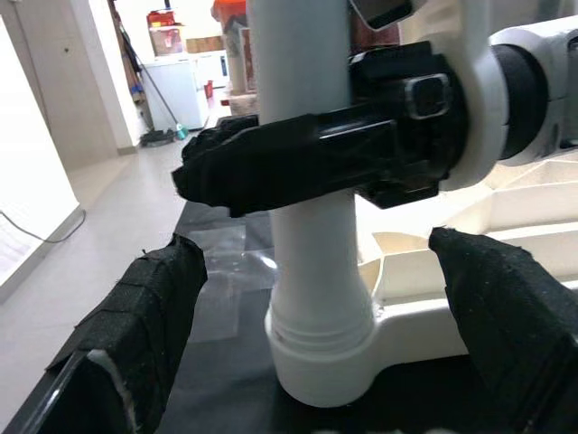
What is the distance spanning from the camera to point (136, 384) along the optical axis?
6.4cm

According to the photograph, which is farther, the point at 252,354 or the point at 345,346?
the point at 252,354

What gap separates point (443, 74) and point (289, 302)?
11.9cm

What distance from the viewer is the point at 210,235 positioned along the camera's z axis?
341mm

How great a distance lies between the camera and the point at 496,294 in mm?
74

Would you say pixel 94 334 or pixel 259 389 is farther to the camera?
pixel 259 389

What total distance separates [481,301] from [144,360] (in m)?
0.07

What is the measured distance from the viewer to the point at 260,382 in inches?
7.54

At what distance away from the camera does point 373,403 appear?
17.8cm

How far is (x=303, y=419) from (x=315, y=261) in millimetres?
78

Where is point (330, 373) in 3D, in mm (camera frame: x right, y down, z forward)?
(22, 76, 175)

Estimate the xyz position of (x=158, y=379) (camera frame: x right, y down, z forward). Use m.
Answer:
(-0.025, 0.032, 0.071)

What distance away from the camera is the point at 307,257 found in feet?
0.53

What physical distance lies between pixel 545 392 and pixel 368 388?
5.36 inches

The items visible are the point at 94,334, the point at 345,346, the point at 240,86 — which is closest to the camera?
the point at 94,334

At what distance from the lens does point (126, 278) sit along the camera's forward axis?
0.255 ft

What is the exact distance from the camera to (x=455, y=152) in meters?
0.12

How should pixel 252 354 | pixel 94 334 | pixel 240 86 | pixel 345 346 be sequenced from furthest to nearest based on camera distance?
pixel 240 86 → pixel 252 354 → pixel 345 346 → pixel 94 334

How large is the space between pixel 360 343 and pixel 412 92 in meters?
0.12

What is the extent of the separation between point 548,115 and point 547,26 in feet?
0.11

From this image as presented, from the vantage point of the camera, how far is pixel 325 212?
139 mm

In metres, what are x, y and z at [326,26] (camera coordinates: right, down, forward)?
(0.013, -0.061, 0.114)
